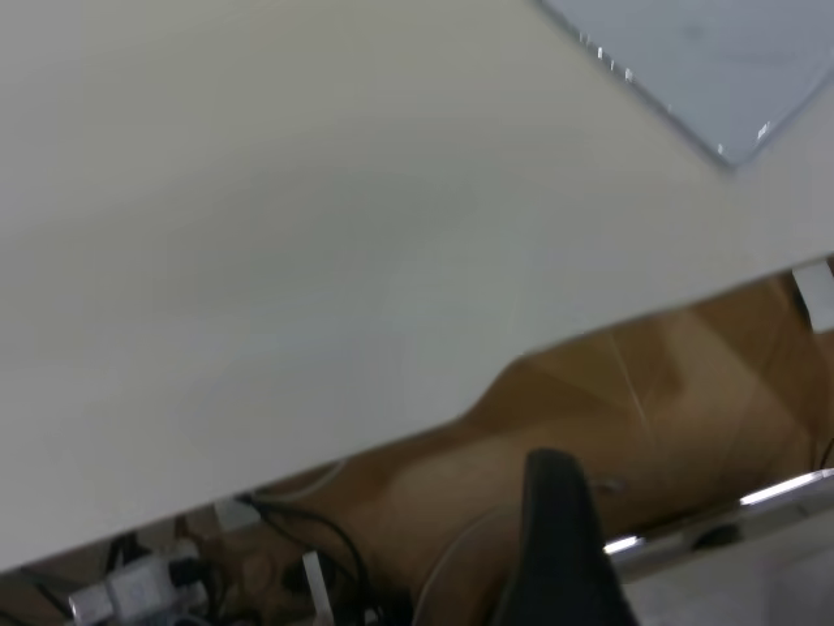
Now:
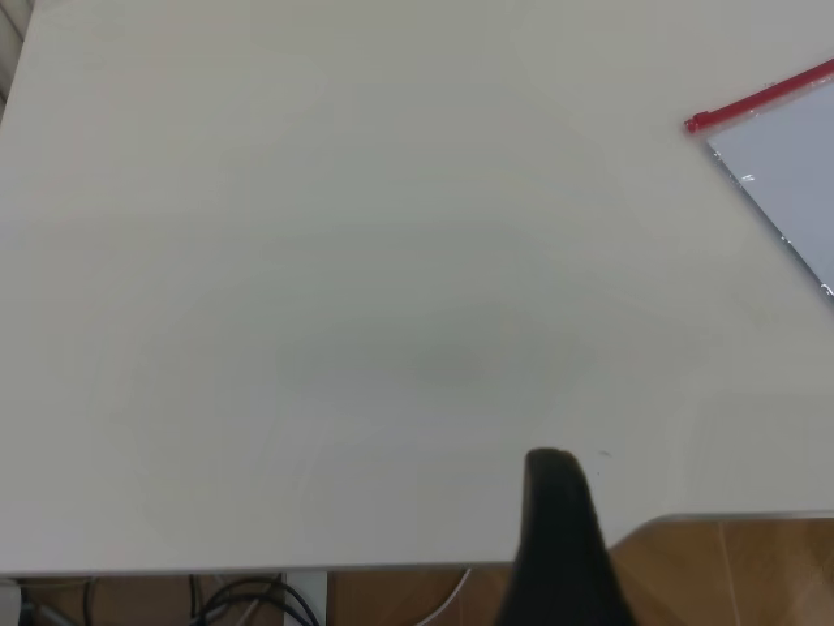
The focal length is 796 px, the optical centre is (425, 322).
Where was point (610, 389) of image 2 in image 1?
[444, 241]
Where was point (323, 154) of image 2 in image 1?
[58, 53]
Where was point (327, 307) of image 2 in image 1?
[121, 234]
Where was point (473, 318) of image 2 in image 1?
[286, 205]
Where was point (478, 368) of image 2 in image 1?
[306, 257]
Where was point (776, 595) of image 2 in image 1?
[650, 336]
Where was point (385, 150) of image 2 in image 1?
[129, 30]
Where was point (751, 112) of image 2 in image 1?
out of view
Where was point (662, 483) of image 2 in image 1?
[514, 321]
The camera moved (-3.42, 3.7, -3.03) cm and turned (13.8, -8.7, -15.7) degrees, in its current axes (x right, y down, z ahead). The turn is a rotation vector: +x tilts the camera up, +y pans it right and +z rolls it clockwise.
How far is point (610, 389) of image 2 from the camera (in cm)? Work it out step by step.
In image 1: (444, 241)
Lens distortion: small
Corrected for the turn = (444, 241) rotated by (-13.8, 8.7, 15.7) degrees = (561, 457)
Disparity in y = 457 − 389 = 68 px
Pixels from centre = 457 − 322 = 135 px
Depth = (focal length × move down − pixels from centre × move ahead) / disparity = (796 × 3.7 − 135 × (-3.03)) / 68 = (2945.2 − (-409.05)) / 68 = 3354.25 / 68 = 49.3 cm
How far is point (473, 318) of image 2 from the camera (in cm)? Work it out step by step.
In image 1: (286, 205)
Lens distortion: small
Corrected for the turn = (286, 205) rotated by (-13.8, 8.7, 15.7) degrees = (418, 380)
Disparity in y = 380 − 318 = 62 px
Pixels from centre = 380 − 322 = 58 px
Depth = (focal length × move down − pixels from centre × move ahead) / disparity = (796 × 3.7 − 58 × (-3.03)) / 62 = (2945.2 − (-175.74)) / 62 = 3120.94 / 62 = 50.3 cm
